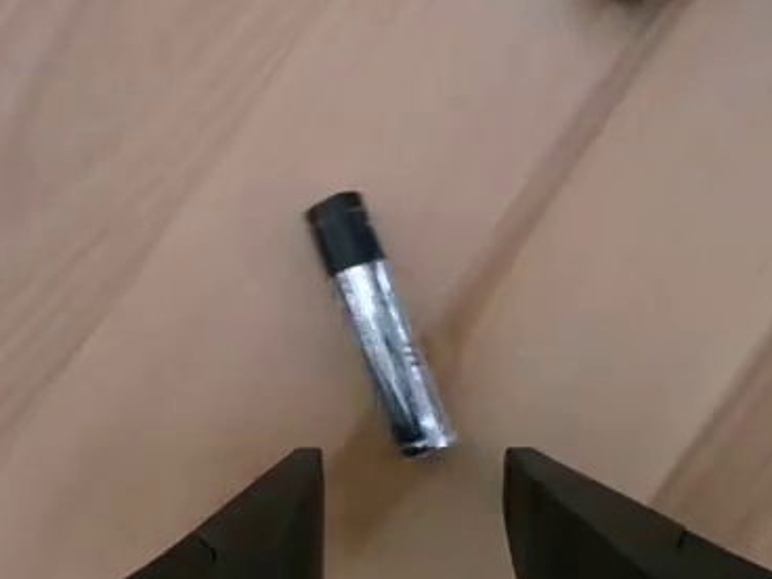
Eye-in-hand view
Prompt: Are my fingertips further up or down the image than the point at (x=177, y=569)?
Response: In the image, the fingertips appear further up.

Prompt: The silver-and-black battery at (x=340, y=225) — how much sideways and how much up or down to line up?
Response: Shift 12 mm left and 39 mm up.

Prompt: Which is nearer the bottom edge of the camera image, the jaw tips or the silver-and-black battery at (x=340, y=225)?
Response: The jaw tips are closer to the bottom edge than the silver-and-black battery at (x=340, y=225).

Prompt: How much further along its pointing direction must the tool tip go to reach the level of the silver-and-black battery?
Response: About 12 mm along the axis.

